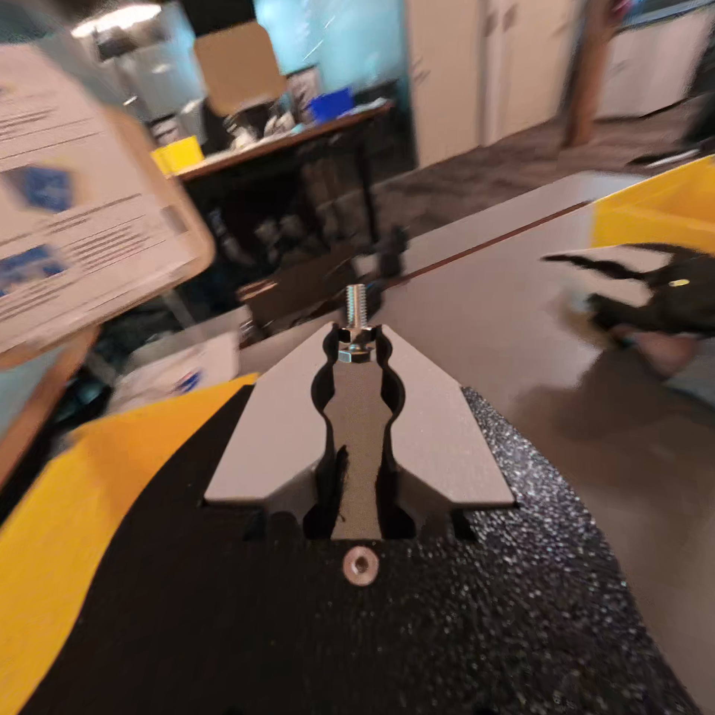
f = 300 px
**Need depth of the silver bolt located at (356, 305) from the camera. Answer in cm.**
Roughly 14.0 centimeters.

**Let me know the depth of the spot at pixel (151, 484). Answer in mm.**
I'd say 66 millimeters.

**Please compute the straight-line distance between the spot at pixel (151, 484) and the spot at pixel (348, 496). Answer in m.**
Around 0.273 meters, point to point.

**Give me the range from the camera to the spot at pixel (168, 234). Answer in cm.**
About 45.8 centimeters from the camera.

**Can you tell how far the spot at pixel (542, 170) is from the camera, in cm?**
Depth: 279.8 centimeters.

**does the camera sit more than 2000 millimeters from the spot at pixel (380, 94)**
yes

